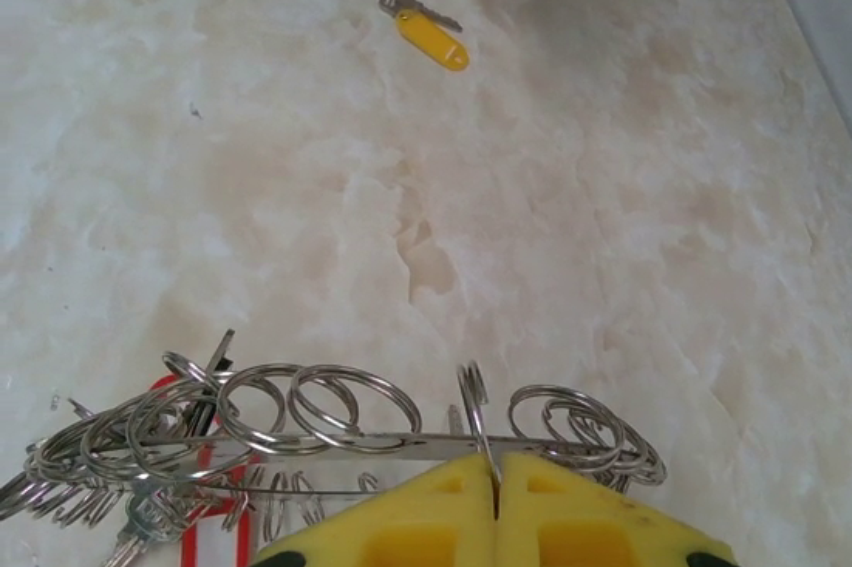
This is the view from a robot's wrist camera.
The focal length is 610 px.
the red tag at (209, 560) z-depth: 21.4 cm
shift to point the jaws at the red tag at (209, 560): 10.2 cm to the left, 11.8 cm down
